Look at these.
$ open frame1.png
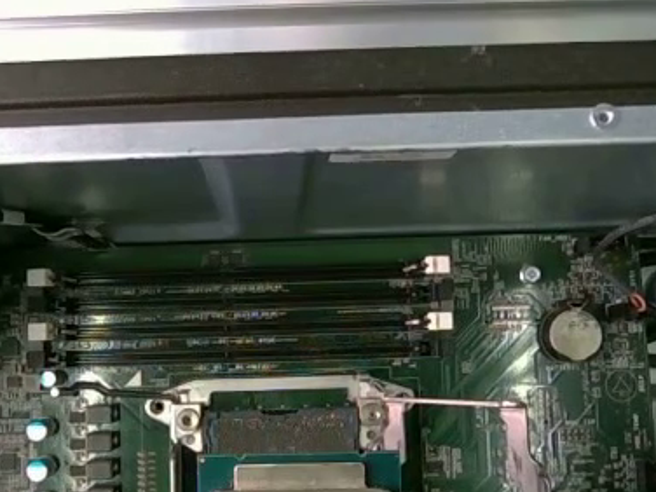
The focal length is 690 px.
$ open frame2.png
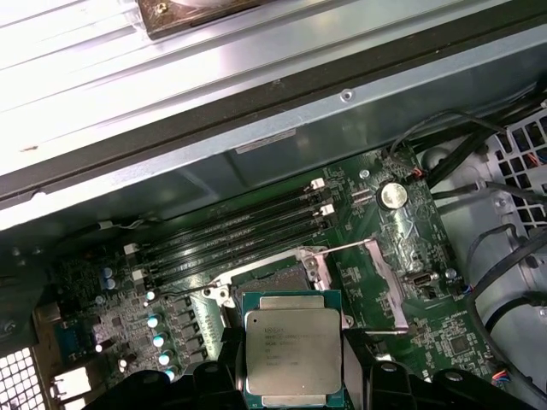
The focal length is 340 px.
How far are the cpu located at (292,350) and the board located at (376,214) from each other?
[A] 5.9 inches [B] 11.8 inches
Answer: A
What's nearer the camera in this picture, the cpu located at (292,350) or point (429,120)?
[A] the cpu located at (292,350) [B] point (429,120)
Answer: A
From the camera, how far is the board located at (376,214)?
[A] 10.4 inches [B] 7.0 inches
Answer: A
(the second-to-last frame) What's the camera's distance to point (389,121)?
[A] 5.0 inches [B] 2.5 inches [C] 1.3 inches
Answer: A
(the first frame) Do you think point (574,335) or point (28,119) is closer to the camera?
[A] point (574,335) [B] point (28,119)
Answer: B
